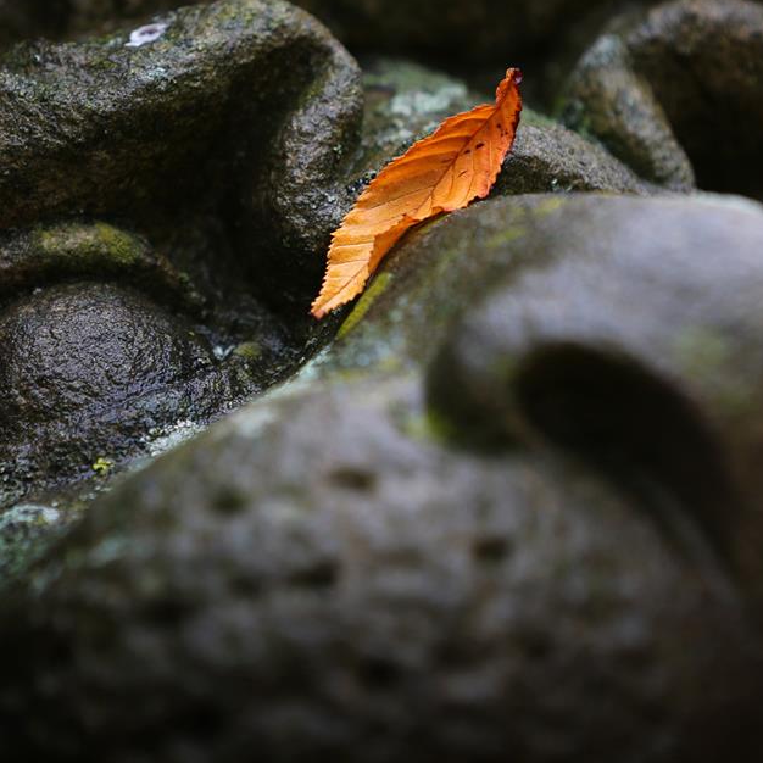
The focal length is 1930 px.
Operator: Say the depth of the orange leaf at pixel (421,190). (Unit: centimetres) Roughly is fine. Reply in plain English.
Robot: The scene depth at the orange leaf at pixel (421,190) is 38 cm.
